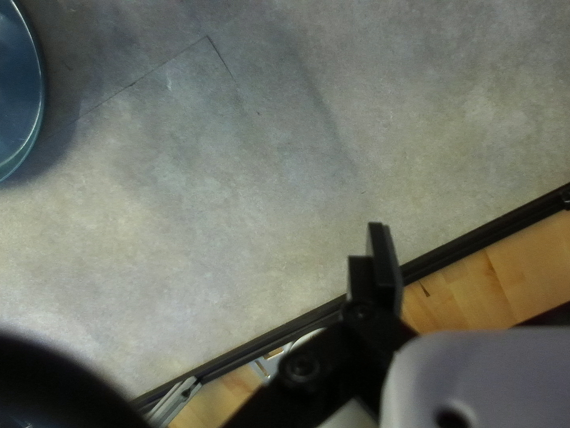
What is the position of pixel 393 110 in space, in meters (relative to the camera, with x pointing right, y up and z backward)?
(0.104, 0.099, -0.395)

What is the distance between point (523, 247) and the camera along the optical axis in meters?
0.45

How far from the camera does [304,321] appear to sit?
484 millimetres

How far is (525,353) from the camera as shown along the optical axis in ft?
0.23

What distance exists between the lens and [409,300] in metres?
0.49

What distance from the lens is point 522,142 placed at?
402 mm

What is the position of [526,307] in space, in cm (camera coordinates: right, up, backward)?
(29.0, -11.2, -48.3)

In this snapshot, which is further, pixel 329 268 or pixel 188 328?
pixel 188 328

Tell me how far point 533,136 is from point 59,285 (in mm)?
525

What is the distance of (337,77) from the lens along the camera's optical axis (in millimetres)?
385

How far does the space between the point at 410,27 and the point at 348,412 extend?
1.154ft

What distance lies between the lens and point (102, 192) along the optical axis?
437 mm

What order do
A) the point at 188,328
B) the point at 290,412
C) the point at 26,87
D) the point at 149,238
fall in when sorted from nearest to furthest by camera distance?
the point at 290,412, the point at 26,87, the point at 149,238, the point at 188,328

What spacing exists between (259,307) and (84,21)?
0.33m

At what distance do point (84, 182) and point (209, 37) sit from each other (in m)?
0.19

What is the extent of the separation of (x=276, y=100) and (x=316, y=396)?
33.7 cm

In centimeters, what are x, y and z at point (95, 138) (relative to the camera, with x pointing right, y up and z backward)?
(-18.1, 7.2, -41.6)

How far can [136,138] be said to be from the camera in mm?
414

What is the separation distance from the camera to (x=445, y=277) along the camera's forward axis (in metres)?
0.47

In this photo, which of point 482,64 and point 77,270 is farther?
point 77,270

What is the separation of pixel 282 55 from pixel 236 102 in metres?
0.06

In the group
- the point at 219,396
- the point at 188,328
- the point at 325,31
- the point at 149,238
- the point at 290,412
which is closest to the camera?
the point at 290,412
